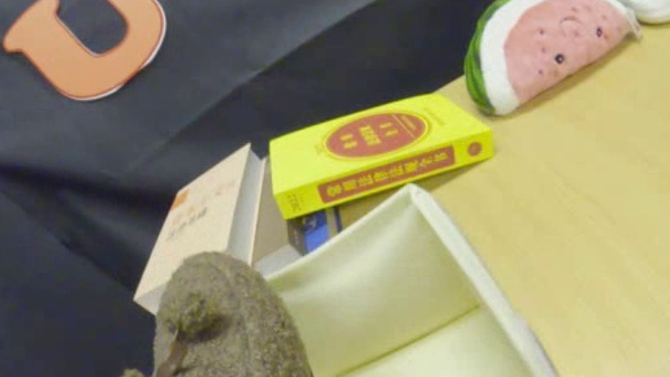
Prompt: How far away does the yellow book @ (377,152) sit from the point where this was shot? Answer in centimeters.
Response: about 49.1 centimeters

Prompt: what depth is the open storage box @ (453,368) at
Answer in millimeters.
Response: about 278 millimeters

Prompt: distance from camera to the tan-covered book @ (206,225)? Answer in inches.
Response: about 18.8 inches

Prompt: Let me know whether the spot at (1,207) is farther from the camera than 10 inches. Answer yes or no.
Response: yes

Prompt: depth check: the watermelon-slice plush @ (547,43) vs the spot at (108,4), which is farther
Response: the spot at (108,4)

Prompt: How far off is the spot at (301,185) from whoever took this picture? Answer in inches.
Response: about 18.5 inches

